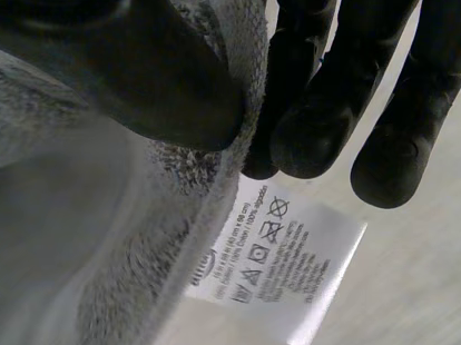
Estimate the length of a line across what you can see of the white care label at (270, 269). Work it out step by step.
True size ~ 18.8 cm
Opposite edges: (248, 316), (306, 197)
Size in the image = sqrt((306 - 248)**2 + (316 - 197)**2) = 132 px
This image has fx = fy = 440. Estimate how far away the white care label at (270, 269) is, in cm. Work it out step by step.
Depth = focal length * true size / size in the image = 440 * 18.8 / 132 = 62.7 cm
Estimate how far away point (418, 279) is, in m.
0.58
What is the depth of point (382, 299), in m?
0.59
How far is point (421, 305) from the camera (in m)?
0.58
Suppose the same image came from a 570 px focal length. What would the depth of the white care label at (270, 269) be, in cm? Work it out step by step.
Depth = focal length * true size / size in the image = 570 * 18.8 / 132 = 81.2 cm
